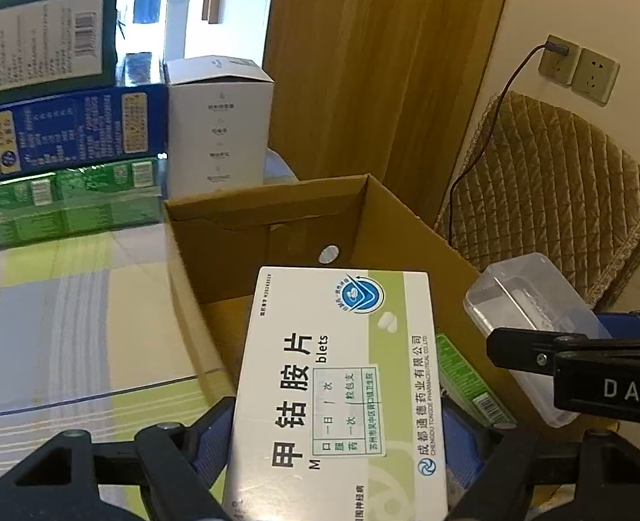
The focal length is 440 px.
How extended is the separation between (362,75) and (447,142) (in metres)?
0.29

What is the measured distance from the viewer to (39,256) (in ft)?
1.52

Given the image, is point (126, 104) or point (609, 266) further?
point (609, 266)

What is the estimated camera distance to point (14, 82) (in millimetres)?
361

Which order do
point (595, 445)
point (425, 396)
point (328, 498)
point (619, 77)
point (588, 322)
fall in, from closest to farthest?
1. point (595, 445)
2. point (328, 498)
3. point (425, 396)
4. point (588, 322)
5. point (619, 77)

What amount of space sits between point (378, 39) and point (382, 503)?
774 mm

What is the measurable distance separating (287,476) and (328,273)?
0.08 meters

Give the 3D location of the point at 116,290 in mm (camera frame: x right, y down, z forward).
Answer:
(-223, 29, 440)

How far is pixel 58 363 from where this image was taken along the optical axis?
1.159 ft

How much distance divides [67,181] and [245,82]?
244mm

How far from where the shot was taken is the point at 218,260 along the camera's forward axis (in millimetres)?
413

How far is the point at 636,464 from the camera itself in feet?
0.21

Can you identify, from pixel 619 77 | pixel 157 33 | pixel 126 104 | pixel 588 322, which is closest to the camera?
pixel 588 322

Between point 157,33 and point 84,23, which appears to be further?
point 157,33

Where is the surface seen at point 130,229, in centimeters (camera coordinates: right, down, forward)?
(-24.5, -4.4, 52.8)

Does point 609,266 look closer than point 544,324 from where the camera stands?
No

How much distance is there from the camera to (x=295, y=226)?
0.43 metres

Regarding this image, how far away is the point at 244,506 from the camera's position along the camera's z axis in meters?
0.11

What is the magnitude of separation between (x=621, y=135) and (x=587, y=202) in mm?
144

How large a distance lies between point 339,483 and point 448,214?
0.85 m

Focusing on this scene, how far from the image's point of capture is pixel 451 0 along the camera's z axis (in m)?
0.71

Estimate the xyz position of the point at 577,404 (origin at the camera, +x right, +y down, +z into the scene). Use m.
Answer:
(0.084, 0.046, 0.119)

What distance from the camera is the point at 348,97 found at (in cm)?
77.1
